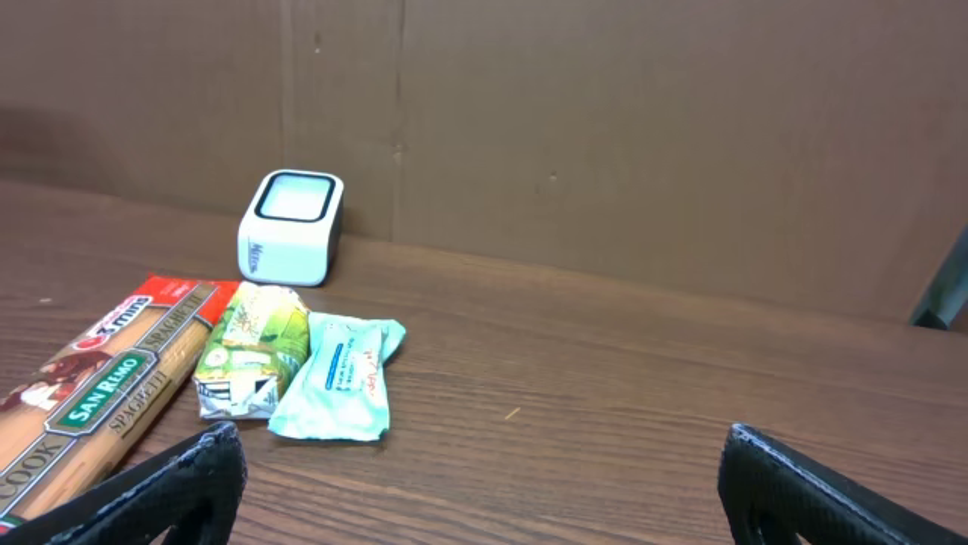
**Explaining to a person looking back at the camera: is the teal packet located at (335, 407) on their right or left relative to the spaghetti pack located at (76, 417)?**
left

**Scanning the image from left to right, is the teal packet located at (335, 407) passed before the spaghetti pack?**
no

